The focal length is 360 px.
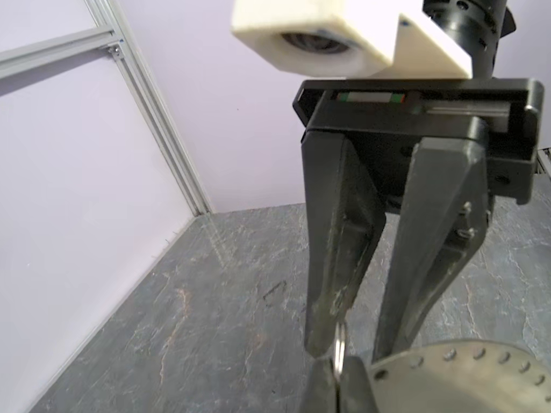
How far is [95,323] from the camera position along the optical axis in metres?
0.662

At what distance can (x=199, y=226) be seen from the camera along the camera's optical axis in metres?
0.818

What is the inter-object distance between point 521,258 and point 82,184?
69.6cm

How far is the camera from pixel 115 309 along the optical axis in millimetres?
677

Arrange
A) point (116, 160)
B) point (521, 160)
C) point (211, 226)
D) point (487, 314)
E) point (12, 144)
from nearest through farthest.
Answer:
point (521, 160) < point (487, 314) < point (12, 144) < point (116, 160) < point (211, 226)

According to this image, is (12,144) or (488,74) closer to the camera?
(488,74)

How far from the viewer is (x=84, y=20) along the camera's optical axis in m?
0.700

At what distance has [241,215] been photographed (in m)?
0.797

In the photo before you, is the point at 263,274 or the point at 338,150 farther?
the point at 263,274

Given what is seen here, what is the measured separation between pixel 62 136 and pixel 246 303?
0.407 metres

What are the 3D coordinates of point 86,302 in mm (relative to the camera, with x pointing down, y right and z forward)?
(145, -307, 674)

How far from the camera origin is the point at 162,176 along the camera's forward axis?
0.841 m

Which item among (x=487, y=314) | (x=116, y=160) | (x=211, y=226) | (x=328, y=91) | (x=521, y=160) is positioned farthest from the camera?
(x=211, y=226)

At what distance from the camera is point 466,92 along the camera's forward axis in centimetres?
11.8

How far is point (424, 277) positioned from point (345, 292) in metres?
0.036

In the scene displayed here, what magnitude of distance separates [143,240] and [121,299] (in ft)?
0.408

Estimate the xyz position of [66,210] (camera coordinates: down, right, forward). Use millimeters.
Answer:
(3, -335, 658)

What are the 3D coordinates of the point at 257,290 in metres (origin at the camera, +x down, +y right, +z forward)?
(0.118, -0.021, 0.574)

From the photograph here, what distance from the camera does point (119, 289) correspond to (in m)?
0.713

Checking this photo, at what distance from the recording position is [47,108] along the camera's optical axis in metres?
0.639

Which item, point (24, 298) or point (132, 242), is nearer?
point (24, 298)

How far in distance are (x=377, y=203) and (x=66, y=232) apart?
2.032ft

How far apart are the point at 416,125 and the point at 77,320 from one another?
67.3cm
